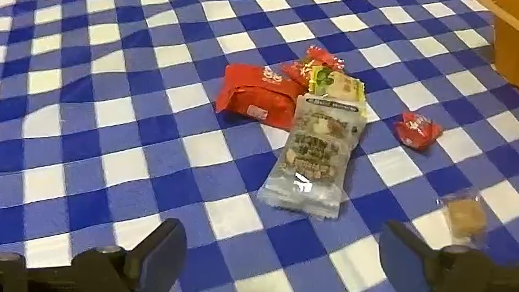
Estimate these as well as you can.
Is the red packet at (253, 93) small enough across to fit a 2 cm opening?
No

